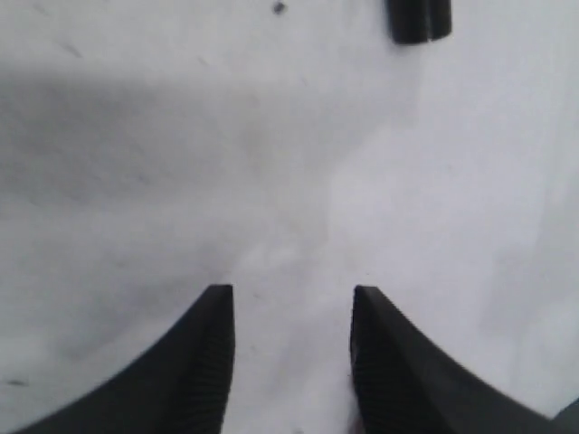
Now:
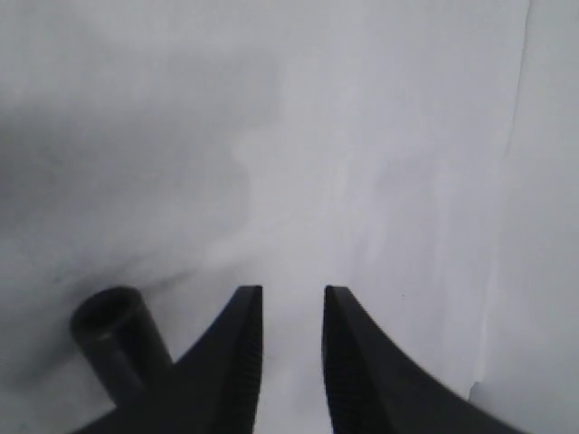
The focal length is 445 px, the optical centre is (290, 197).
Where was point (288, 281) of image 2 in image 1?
[523, 36]
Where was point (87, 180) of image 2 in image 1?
out of view
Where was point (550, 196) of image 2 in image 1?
out of view
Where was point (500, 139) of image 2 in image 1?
out of view
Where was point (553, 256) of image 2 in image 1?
out of view
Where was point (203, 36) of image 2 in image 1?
out of view
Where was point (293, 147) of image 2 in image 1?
out of view
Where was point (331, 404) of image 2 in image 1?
on the gripper
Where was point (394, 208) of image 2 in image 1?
out of view
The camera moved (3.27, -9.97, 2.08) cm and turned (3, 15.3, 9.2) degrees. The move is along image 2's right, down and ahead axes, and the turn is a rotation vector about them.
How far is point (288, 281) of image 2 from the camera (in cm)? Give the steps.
Same point in image 1: (523, 36)
Lens distortion: small
Without the rotation = (523, 36) rotated by (-3, -15.3, -9.2) degrees = (362, 52)
Shift in y = 52 − 281 = -229 px
Pixels from centre = 52 − 197 = -145 px
Depth = (focal length × move down − pixels from centre × move ahead) ÷ shift = (445 × (-9.97) − (-145) × 2.08) ÷ (-229) = (-4436.65 − (-301.6)) ÷ (-229) = -4135.05 ÷ (-229) = 18.1 cm
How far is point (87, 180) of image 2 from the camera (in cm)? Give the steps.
Same point in image 1: out of view, so can't triangulate
Depth ≈ 10.8 cm
